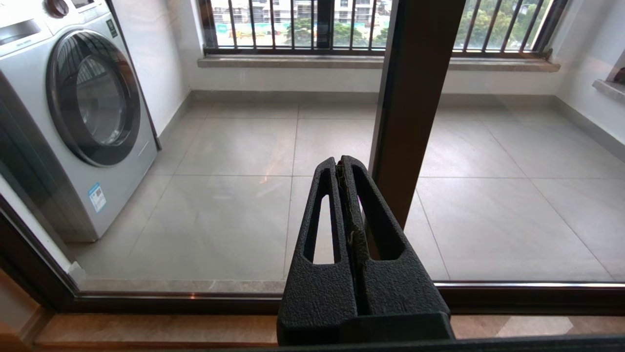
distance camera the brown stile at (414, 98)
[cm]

Approx. 51.6cm.

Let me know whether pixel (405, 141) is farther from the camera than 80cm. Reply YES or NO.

NO.

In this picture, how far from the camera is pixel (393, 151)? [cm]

Approx. 58.8cm.

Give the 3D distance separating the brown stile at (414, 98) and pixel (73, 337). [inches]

Approx. 46.9in.

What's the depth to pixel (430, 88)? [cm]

Approx. 50.4cm.

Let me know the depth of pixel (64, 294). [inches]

Approx. 39.5in.

